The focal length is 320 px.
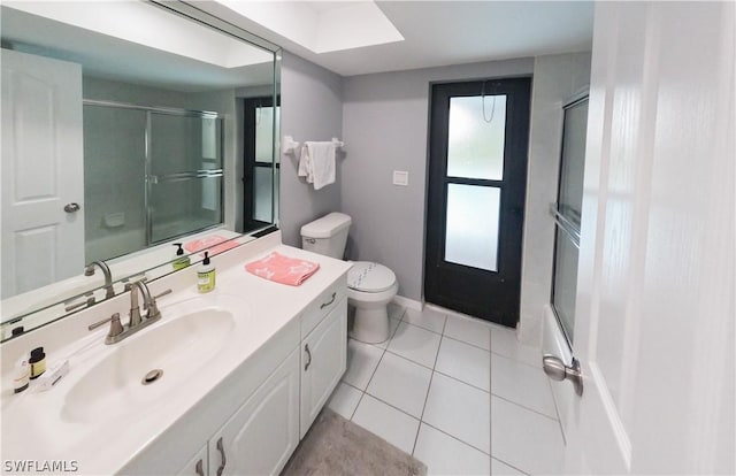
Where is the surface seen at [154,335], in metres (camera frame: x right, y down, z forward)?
(-0.76, 0.35, 1.13)

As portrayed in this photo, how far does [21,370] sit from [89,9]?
1.15 meters

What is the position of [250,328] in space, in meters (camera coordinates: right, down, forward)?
(-0.42, 0.32, 1.14)

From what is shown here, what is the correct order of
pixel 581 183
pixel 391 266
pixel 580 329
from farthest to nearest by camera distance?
pixel 391 266
pixel 581 183
pixel 580 329

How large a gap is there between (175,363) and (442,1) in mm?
1821

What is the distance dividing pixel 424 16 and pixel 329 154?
1.14 m

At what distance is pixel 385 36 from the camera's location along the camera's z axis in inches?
73.0

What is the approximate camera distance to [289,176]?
85.7 inches

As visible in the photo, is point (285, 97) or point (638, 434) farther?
point (285, 97)

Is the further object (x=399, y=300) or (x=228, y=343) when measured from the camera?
(x=399, y=300)

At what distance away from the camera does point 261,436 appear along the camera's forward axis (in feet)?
3.71

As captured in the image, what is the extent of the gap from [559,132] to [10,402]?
2.72 m

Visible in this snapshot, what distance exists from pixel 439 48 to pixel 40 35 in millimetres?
1828

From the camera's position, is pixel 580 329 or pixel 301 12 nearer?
pixel 580 329

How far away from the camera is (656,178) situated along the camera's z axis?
1.29 ft

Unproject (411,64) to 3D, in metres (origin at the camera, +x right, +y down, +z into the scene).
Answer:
(0.31, -1.25, 2.30)

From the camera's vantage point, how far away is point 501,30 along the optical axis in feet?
5.43

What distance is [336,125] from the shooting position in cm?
265

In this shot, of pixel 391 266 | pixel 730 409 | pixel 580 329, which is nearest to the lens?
pixel 730 409

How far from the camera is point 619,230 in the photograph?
0.50 meters

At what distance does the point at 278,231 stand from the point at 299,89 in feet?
3.24

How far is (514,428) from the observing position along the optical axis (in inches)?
64.6

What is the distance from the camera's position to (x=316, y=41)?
2.03m
